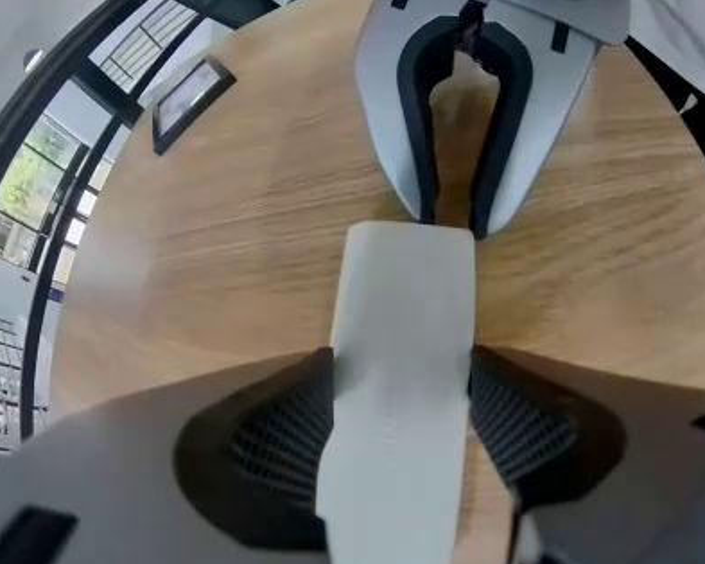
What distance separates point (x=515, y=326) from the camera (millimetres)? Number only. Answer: 121
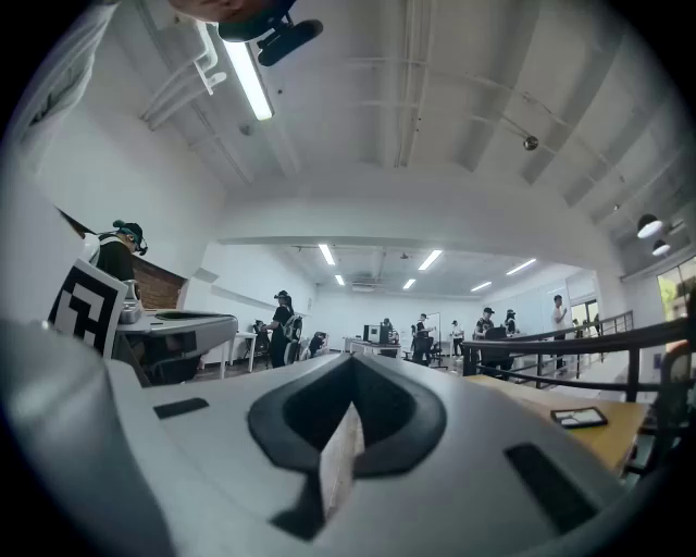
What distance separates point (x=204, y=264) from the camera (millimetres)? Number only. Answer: 1945
